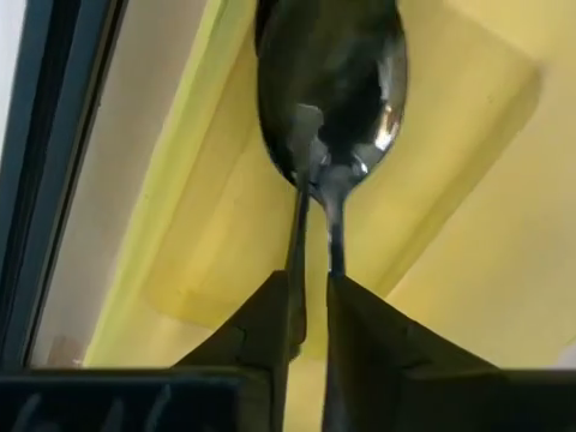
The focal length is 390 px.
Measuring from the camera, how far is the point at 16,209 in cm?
12.9

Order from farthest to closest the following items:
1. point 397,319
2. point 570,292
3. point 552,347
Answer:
point 552,347, point 570,292, point 397,319

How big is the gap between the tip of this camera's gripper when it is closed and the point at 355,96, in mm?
60

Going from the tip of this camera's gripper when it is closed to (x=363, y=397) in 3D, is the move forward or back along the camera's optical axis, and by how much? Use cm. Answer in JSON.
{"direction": "back", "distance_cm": 3.3}

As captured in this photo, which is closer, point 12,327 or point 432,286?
point 12,327

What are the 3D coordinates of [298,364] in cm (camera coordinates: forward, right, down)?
(20.8, 0.5, 8.0)

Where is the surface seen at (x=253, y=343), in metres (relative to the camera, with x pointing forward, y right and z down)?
(0.064, -0.006, 0.021)

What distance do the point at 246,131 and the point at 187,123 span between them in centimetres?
2.1

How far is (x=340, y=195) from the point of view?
13.2 centimetres

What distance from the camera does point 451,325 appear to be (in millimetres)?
204

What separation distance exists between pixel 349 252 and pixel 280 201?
41mm

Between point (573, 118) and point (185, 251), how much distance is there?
0.531 ft

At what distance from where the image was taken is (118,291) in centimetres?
17.3

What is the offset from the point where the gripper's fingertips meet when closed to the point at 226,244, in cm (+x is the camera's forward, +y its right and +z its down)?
(5.6, -3.3, -0.8)

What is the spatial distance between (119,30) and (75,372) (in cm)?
11.6

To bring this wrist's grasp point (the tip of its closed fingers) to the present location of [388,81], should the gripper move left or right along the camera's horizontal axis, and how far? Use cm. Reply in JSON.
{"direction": "right", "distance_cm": 2.5}

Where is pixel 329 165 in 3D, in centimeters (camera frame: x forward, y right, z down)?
(12.9, 1.3, -1.7)

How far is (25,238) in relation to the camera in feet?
0.446

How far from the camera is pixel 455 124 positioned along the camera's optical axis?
5.83 inches

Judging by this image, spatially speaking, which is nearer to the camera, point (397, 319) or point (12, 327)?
point (397, 319)

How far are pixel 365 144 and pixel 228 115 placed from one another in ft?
0.161

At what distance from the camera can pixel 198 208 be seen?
156mm

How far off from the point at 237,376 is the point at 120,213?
0.442 feet

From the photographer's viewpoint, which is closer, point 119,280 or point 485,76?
point 485,76

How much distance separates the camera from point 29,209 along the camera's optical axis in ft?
0.429

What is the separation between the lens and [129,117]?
13.4 centimetres

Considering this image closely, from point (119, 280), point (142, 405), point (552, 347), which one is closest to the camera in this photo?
point (142, 405)
